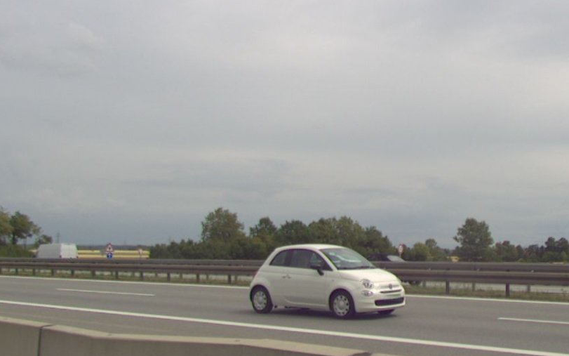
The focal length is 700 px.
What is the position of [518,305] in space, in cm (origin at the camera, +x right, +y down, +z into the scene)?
(576, 303, 1652)

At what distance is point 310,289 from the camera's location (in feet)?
49.2

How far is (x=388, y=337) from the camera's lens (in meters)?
11.1

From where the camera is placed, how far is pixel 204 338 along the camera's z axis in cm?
1152

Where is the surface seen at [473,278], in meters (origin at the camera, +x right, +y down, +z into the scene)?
(5.38, 2.75, 19.24)

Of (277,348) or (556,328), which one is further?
(556,328)

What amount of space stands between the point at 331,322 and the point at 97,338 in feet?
13.9

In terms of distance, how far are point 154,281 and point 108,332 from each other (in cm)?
1938

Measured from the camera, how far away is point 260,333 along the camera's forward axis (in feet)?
39.1

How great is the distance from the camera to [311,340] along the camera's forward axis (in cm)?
1077

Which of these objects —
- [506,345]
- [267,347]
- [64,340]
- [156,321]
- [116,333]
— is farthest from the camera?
[156,321]

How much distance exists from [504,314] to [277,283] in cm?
495

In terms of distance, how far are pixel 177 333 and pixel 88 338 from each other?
147 centimetres

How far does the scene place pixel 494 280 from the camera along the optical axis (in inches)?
743

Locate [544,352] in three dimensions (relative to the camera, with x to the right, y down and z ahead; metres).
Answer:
(3.60, 2.33, 9.22)

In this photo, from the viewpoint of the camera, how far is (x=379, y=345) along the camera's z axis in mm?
10263

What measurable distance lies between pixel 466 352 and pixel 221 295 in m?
7.93

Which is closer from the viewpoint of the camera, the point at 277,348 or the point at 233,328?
the point at 277,348

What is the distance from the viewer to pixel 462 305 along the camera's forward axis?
16747mm

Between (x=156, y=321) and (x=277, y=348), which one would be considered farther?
(x=156, y=321)

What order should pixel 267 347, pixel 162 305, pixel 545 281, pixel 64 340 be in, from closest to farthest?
pixel 267 347, pixel 64 340, pixel 545 281, pixel 162 305

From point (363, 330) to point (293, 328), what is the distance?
1.37 meters

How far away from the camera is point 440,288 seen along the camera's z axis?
22949 mm
